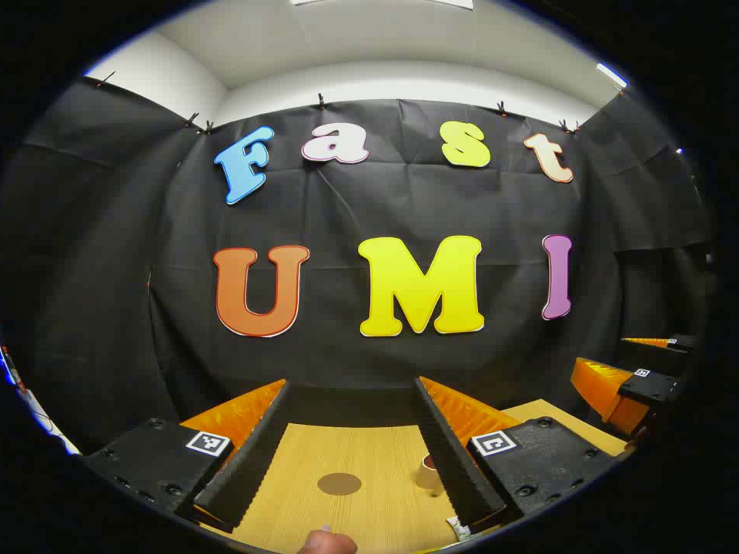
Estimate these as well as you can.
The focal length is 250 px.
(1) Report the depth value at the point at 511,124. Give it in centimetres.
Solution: 87.3
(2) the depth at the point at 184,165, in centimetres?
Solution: 65.5
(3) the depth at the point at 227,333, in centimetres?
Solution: 53.4
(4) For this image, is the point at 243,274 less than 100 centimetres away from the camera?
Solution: yes
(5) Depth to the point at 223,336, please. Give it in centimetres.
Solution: 53.0
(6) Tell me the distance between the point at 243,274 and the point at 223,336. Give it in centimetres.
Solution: 19.5
